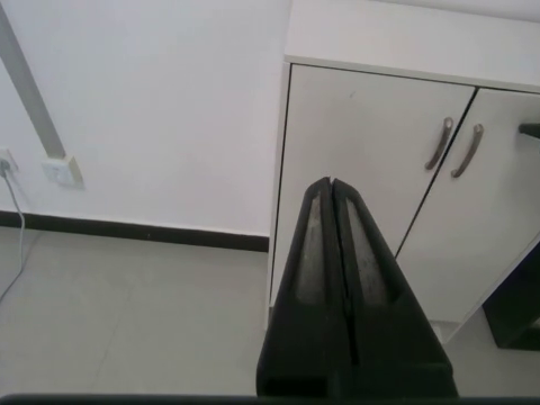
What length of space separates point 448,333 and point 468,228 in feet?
1.19

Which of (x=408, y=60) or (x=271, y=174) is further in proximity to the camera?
(x=271, y=174)

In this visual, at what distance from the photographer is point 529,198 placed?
0.48 m

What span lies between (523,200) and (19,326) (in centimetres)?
97.4

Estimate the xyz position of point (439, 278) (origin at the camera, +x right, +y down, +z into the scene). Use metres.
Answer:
(0.297, 0.133, 0.626)

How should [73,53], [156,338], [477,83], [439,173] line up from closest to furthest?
[477,83] < [439,173] < [73,53] < [156,338]

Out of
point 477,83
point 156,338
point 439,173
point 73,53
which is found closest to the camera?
point 477,83

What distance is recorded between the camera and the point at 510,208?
19.34 inches

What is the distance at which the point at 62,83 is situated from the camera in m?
0.68

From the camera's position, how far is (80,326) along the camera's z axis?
0.82 metres

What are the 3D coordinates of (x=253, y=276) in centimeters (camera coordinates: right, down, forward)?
(-3.8, 18.0, 91.1)

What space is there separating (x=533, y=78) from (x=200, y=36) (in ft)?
1.53

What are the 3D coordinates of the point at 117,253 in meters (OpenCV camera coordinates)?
(-0.372, 0.126, 0.942)

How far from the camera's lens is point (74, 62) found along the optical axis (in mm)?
650

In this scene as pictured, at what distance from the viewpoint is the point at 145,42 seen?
0.61m

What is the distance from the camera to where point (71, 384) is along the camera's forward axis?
29.25 inches

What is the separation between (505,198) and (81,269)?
89.4 cm

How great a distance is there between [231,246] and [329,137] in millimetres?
588

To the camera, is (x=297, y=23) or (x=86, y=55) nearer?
(x=297, y=23)

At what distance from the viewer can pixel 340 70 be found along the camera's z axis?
36.6cm

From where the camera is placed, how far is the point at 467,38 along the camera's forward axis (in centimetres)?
43.8

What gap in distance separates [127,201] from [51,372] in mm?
373
